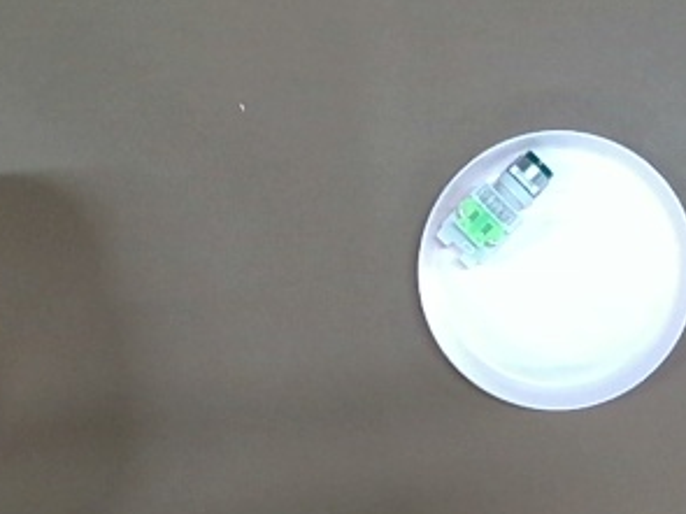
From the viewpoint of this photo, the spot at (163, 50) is 0.655 metres away.
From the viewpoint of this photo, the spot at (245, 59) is 0.643 metres away.
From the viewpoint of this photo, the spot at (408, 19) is 0.621 metres away.
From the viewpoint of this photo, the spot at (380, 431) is 0.627 metres away.
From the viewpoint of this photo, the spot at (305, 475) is 0.638 metres away.
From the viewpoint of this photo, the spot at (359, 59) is 0.628 metres away.
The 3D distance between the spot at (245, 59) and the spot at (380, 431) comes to 0.269 metres.
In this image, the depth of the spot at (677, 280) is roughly 0.577 metres.
